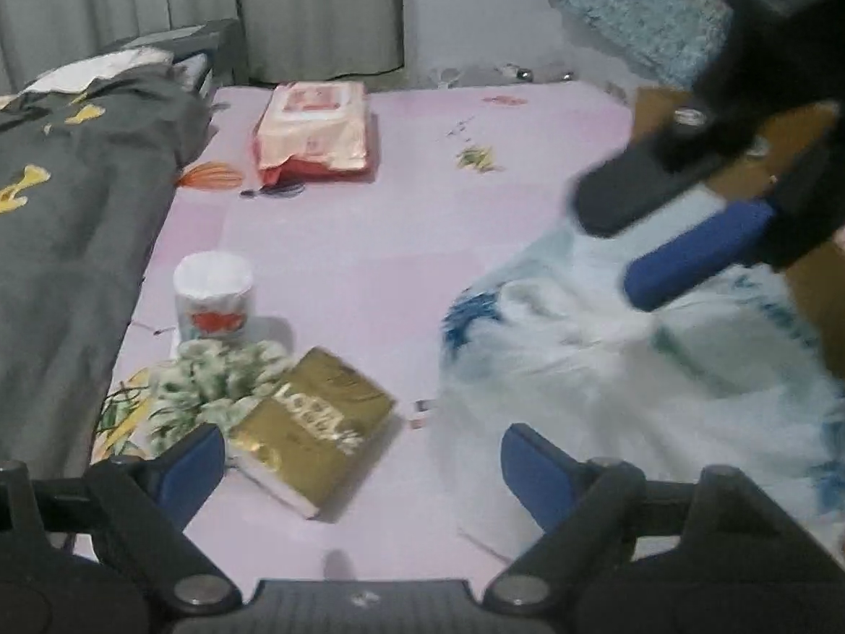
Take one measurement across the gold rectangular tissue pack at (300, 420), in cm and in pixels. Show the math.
Real size ~ 5.2 cm
Edges: (271, 396), (356, 467)
Size in pixels = sqrt((356 - 271)**2 + (467 - 396)**2) = 111 px
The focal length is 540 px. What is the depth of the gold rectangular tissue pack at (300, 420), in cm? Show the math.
Distance from the camera = focal length * real size / size in pixels = 540 * 5.2 / 111 = 25.3 cm
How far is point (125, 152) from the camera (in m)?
0.466
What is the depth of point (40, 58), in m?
2.097
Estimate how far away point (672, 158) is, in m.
0.134
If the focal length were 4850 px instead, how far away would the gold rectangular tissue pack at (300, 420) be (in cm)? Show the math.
Distance from the camera = focal length * real size / size in pixels = 4850 * 5.2 / 111 = 227.2 cm
